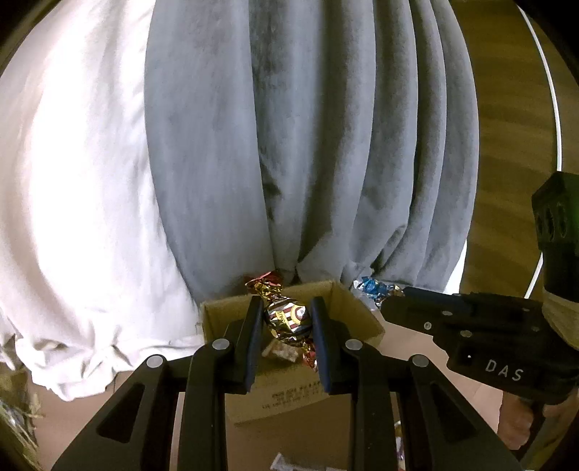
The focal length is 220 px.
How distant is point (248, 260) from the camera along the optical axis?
1.120 ft

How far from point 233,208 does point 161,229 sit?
0.117 m

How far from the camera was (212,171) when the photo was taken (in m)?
0.266

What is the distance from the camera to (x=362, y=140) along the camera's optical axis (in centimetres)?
27.5

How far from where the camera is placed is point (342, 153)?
11.31 inches

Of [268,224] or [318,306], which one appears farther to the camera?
[268,224]

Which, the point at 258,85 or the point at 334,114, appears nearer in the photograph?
the point at 258,85

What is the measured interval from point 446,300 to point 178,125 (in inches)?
13.31

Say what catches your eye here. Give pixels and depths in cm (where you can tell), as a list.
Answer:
- open cardboard box (358, 308): 32.6 cm
- red-and-gold foil candy (288, 315): 11.3 cm
- white cable (556, 109)

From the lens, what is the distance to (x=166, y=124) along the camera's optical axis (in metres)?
0.237

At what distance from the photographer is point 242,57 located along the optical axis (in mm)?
189

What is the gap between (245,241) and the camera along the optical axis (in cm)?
31.9

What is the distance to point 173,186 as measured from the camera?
0.924 feet

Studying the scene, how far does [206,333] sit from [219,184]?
0.642ft

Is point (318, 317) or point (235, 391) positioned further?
point (318, 317)

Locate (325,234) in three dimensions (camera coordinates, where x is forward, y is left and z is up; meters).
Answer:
(0.343, -0.060, 0.016)

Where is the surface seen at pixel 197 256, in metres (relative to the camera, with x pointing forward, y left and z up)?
(0.342, 0.145, -0.018)

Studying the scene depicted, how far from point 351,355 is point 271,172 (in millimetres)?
270
